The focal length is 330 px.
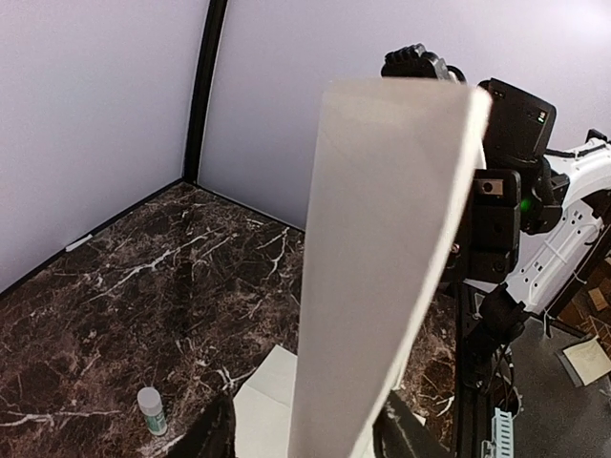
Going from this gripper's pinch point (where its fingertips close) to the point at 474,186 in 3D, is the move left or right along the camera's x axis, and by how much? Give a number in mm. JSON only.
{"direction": "right", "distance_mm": 106}

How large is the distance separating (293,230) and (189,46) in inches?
18.89

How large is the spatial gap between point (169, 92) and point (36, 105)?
12.78 inches

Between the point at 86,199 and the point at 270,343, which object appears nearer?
the point at 270,343

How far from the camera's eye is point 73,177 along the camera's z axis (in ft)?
1.583

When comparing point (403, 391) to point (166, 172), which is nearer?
point (403, 391)

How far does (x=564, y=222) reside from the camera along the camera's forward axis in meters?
0.394

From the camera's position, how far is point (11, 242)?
1.279 ft

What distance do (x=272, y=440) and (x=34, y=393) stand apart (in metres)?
0.309

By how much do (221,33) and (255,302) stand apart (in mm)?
599

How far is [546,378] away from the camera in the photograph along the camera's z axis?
500 millimetres

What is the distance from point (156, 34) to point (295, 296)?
563 millimetres

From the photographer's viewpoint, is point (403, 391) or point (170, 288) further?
point (170, 288)

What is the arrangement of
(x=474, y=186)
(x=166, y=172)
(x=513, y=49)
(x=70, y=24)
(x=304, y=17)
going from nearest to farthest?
(x=474, y=186) → (x=70, y=24) → (x=513, y=49) → (x=304, y=17) → (x=166, y=172)

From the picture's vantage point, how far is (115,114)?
52.4 cm

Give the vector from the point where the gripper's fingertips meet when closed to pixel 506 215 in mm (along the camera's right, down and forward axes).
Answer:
(124, -63, 78)

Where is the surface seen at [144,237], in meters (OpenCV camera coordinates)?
(-0.292, 0.013, 0.580)

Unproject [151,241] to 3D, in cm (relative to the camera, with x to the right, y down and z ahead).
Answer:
(-27.5, 2.2, 57.6)

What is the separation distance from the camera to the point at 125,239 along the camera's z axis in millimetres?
560

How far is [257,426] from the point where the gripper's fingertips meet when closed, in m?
0.322

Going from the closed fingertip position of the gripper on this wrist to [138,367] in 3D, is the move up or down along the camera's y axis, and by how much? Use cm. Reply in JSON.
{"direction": "down", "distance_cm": 12.7}

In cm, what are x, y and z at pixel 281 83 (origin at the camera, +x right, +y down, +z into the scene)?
(-3.6, -32.0, 66.6)

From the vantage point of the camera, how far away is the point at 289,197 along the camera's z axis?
0.787m

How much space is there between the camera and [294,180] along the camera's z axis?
76.3cm

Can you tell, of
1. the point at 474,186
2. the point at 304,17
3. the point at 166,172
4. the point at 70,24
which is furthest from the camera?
the point at 166,172

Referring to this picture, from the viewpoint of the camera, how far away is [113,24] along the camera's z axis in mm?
413

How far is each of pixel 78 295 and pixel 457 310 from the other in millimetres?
718
